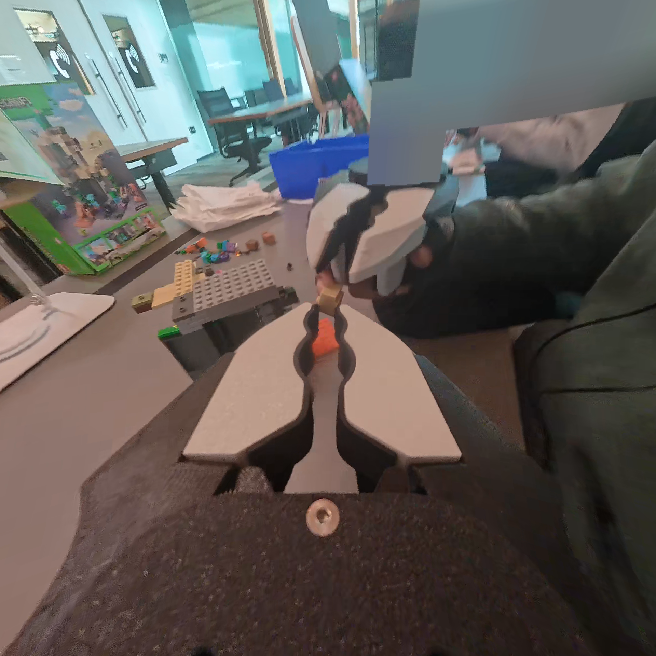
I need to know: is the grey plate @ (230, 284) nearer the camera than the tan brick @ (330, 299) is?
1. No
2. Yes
1
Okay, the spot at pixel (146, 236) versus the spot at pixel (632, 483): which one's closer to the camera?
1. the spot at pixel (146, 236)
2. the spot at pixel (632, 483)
2
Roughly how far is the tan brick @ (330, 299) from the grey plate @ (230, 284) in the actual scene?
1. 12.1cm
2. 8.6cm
1
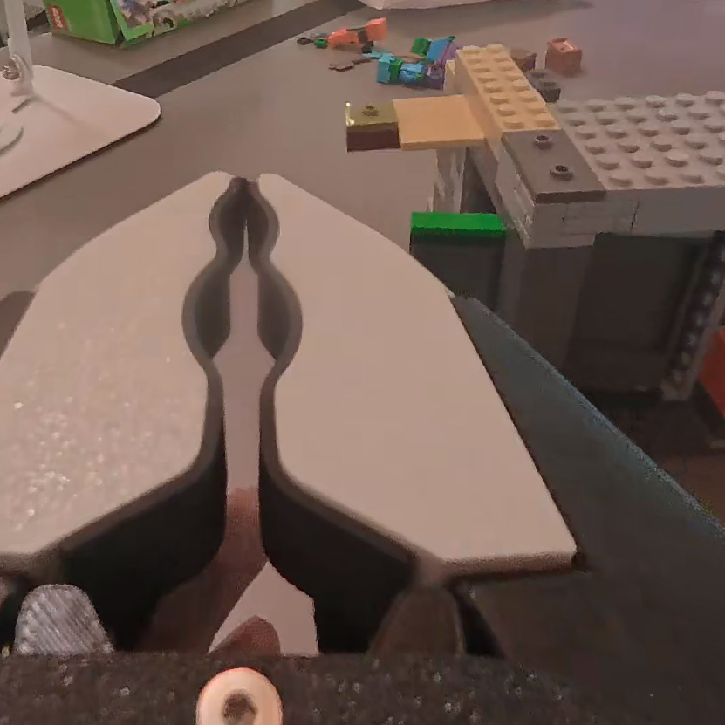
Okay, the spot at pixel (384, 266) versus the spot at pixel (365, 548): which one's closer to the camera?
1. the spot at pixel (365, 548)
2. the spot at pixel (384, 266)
1
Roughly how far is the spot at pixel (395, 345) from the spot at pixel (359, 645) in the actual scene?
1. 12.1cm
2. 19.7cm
1
